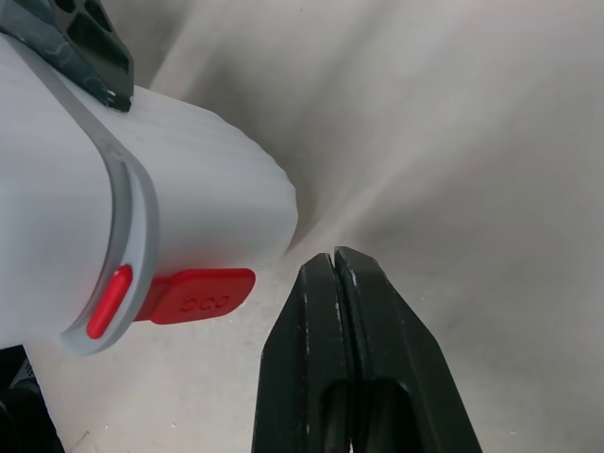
**How far off is pixel column 398, row 313 from whoever took this picture? Measure in millimeters. Digits only.**
67

**how far is pixel column 386, row 42 from pixel column 387, row 108 in real life
Measure in millimeters. Digits only.**
22

**Please tell me the depth of pixel column 200, row 66 as seen from the camera. Measure in millimeters. Digits only.**
164

**Can you tell me which is farther away, pixel column 386, row 42 or pixel column 3, row 221?**
pixel column 386, row 42

**For this image, determine the depth of pixel column 166, row 310. Measure in millimeters. Digits only.**
81

**I want to know how far pixel column 387, row 108 is from the camera. Measure in millimeters. Digits only.**
119

